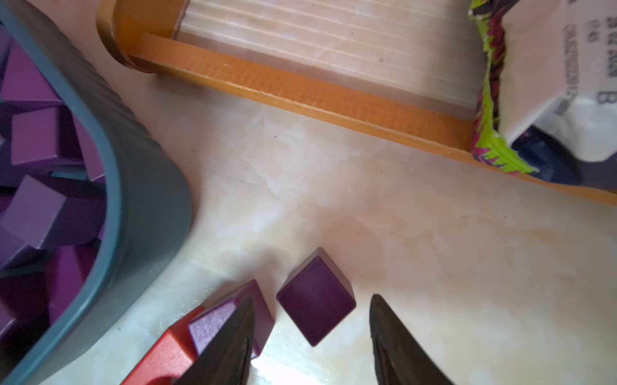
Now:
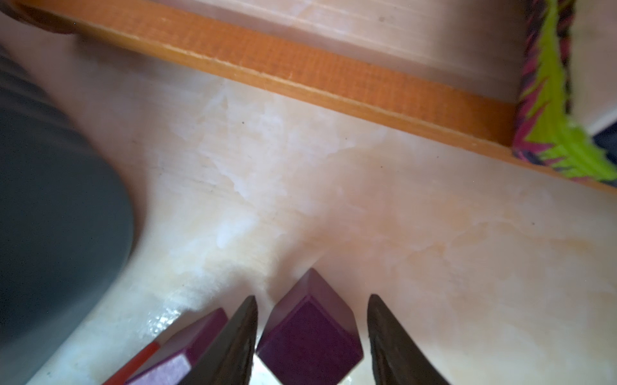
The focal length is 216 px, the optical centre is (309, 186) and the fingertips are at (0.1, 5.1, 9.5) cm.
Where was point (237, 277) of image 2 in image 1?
[268, 255]
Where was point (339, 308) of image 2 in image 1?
[341, 275]
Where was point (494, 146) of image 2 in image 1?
[463, 153]
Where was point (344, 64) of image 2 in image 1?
[352, 94]
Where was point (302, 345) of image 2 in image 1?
[311, 292]
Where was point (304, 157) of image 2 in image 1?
[322, 162]
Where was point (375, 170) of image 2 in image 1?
[376, 173]
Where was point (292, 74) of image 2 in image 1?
[315, 102]
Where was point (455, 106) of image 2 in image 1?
[434, 124]
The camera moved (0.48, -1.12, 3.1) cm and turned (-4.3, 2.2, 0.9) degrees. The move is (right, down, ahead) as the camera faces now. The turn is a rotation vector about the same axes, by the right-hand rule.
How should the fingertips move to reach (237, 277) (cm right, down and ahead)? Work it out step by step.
Match in image 1: (268, 255)
Lens distortion: small
Corrected for the turn = (268, 255) rotated by (4.3, -2.2, -0.9) degrees = (261, 239)
Shift in y = 239 − 277 = -38 px
Pixels from centre = 239 − 186 = 53 px
Depth = (focal length × move down − pixels from centre × move ahead) ÷ shift = (216 × (-1.12) − 53 × 3.1) ÷ (-38) = (-241.92 − 164.3) ÷ (-38) = -406.22 ÷ (-38) = 10.7 cm
Right of the camera ≈ -3.6 cm
Down from the camera ≈ 4.2 cm
Offset = (right, down, depth) − fingertips = (-3.6, 4.2, 10.7) − (0.1, 5.1, 9.5) = (-3.7, -0.9, 1.2) cm
Between the fingers? maybe
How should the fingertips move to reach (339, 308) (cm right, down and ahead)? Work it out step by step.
Match in image 1: (341, 275)
Lens distortion: small
Corrected for the turn = (341, 275) rotated by (4.3, -2.2, -0.9) degrees = (333, 256)
Shift in y = 256 − 308 = -52 px
Pixels from centre = 256 − 186 = 70 px
Depth = (focal length × move down − pixels from centre × move ahead) ÷ shift = (216 × (-1.12) − 70 × 3.1) ÷ (-52) = (-241.92 − 217) ÷ (-52) = -458.92 ÷ (-52) = 8.8 cm
Right of the camera ≈ 1.2 cm
Down from the camera ≈ 4.7 cm
Offset = (right, down, depth) − fingertips = (1.2, 4.7, 8.8) − (0.1, 5.1, 9.5) = (1.1, -0.4, -0.7) cm
Between the fingers? yes
